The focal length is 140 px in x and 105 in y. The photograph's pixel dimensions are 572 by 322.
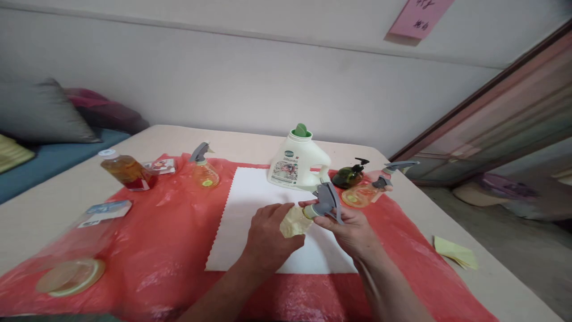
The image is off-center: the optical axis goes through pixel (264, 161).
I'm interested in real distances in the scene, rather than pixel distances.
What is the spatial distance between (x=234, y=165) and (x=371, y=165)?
2.151ft

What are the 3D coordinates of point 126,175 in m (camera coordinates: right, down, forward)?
(-0.357, 0.048, 0.365)

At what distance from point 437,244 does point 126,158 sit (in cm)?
88.4

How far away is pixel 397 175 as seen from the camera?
2.135 ft

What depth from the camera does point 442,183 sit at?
1.226 metres

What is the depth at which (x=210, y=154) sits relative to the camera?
0.628 meters

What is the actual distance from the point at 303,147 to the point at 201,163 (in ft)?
0.898

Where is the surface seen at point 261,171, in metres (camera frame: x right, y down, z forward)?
(-0.016, 0.052, 0.547)

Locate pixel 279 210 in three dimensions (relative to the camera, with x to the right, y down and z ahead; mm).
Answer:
(25, 115, 249)

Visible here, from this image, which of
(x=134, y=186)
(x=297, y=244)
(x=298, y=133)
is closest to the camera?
(x=297, y=244)

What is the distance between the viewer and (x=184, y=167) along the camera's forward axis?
515 mm

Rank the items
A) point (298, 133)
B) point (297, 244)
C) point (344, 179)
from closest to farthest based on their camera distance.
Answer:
1. point (297, 244)
2. point (298, 133)
3. point (344, 179)

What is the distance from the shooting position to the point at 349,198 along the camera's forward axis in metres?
0.479

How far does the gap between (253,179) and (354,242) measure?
35.8 cm

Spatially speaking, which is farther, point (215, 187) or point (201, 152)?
point (215, 187)

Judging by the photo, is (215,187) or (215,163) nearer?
(215,187)

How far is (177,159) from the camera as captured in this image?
54.2 cm

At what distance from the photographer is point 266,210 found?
260mm

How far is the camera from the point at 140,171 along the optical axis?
386 mm

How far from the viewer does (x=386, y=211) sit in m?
0.457

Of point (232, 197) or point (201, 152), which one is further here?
point (232, 197)

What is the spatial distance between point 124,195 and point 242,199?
13.44 inches

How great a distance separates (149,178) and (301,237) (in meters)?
0.463
